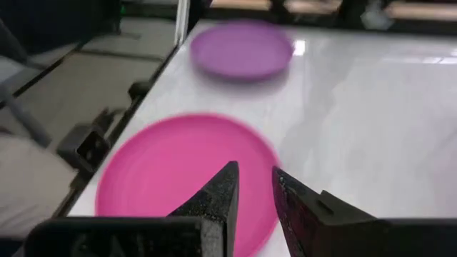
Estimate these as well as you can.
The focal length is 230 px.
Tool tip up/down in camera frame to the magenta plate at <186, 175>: down
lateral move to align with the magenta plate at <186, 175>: 0.06 m left
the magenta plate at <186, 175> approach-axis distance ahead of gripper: 0.14 m
